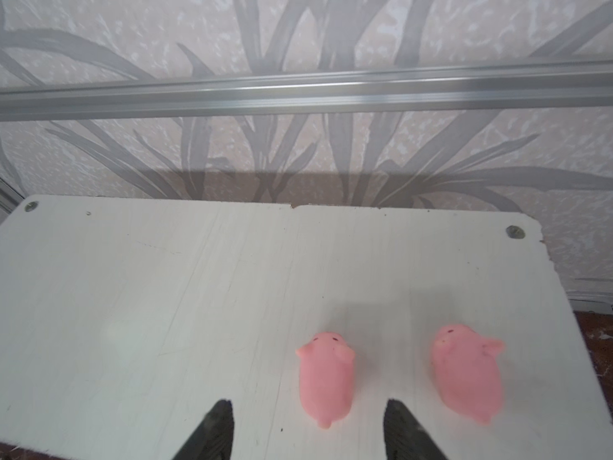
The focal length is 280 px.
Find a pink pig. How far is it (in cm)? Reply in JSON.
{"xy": [327, 355], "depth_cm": 15.5}
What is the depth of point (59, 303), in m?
0.231
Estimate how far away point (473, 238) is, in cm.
21.4
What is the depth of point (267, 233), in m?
0.243
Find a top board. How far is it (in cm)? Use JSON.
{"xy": [119, 313], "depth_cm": 21.8}
